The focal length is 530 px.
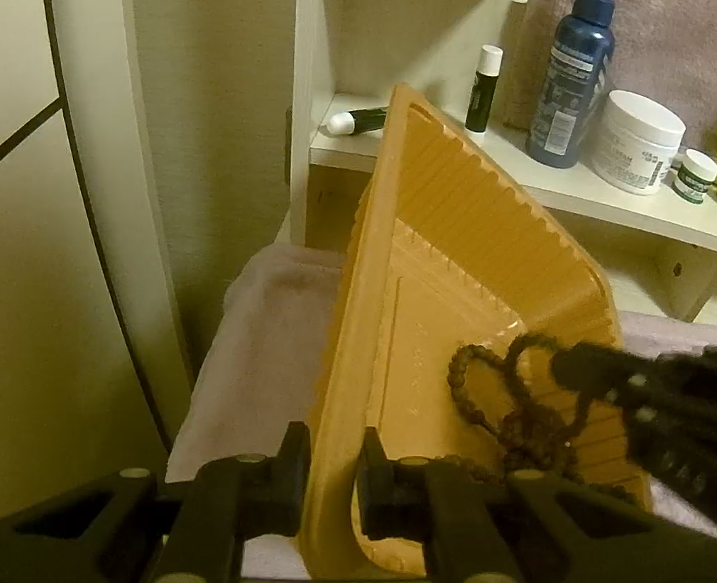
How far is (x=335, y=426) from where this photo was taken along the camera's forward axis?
122 mm

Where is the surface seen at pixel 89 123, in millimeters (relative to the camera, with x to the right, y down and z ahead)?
(-227, -144, 391)

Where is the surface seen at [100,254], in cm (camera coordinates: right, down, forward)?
(-26.2, -3.9, 49.2)

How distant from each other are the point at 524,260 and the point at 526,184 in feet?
0.17

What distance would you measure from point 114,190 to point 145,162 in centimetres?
4.4

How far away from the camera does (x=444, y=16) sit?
1.141 feet

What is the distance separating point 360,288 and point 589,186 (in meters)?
0.26

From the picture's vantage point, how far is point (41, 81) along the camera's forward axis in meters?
0.33

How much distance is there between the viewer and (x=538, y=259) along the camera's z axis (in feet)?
1.14

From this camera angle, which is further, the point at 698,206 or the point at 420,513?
the point at 698,206

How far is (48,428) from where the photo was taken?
1.411ft

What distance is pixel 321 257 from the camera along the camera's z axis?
39.4 centimetres

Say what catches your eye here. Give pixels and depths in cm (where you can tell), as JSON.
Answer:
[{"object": "white shelf", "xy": [599, 192], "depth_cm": 34.0}, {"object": "brown beaded bracelet", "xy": [528, 351]}, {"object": "blue spray bottle", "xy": [571, 92], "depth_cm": 31.2}, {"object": "dark beaded strand", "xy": [464, 380]}, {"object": "white jar", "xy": [638, 142], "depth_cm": 31.9}, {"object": "orange ribbed plastic tray", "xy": [443, 255], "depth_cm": 34.0}]

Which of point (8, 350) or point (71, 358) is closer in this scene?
point (8, 350)

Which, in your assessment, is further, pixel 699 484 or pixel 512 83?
pixel 512 83

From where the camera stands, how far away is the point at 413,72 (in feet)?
1.25

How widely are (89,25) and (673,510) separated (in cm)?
53.4

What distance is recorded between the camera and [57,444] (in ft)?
1.47
